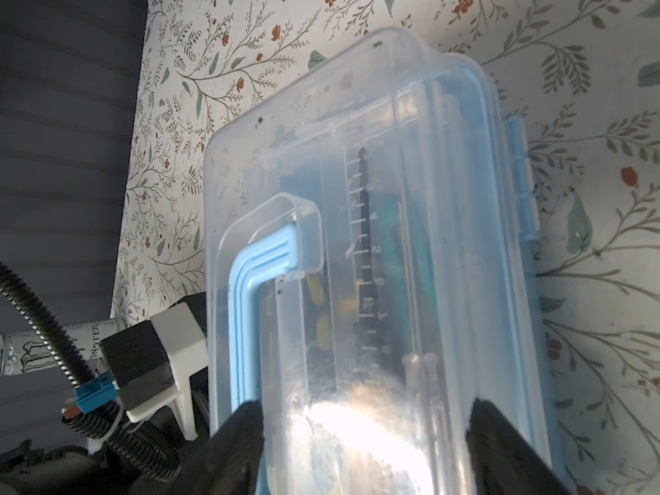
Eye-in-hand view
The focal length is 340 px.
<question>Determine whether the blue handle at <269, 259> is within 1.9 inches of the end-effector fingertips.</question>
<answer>no</answer>
